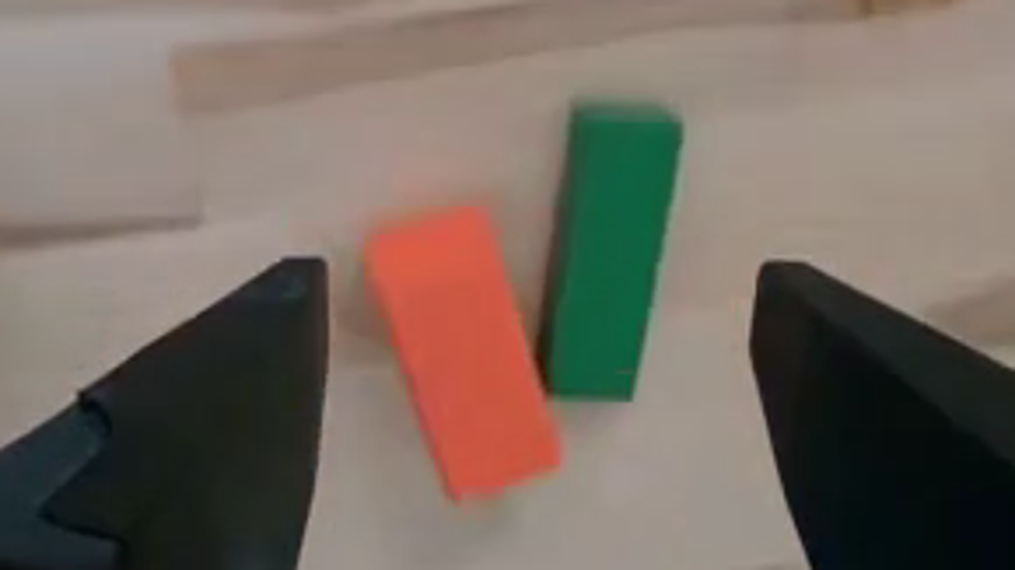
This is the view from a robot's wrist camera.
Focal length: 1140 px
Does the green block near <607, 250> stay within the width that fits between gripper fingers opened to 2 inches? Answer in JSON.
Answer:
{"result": true}
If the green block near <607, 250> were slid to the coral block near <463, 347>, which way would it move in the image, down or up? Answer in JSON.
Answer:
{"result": "down"}
